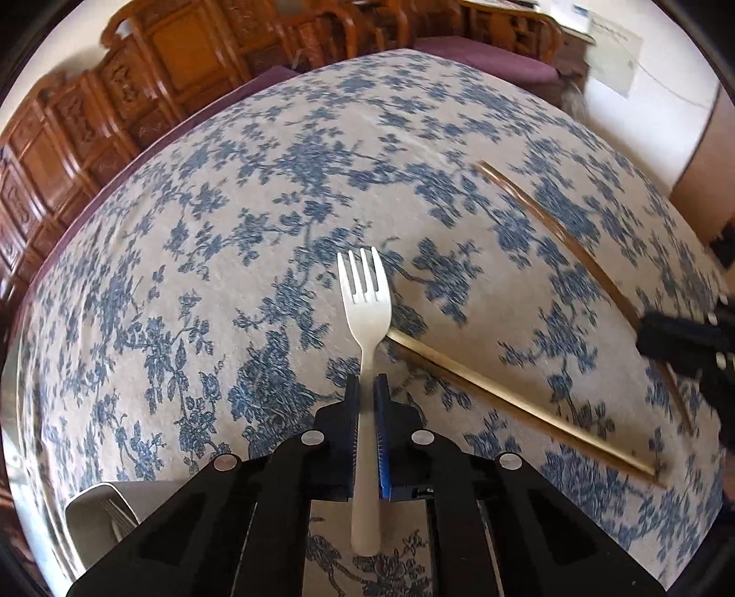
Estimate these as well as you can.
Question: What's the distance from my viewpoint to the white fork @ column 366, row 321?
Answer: 0.145m

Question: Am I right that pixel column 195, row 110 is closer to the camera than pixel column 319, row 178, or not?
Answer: No

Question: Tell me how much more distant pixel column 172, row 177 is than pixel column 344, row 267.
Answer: 0.098m

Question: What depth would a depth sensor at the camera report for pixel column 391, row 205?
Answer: 0.180m

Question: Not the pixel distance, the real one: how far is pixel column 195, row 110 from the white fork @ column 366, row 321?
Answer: 1.078m

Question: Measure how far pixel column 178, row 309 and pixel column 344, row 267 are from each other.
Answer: 0.126m

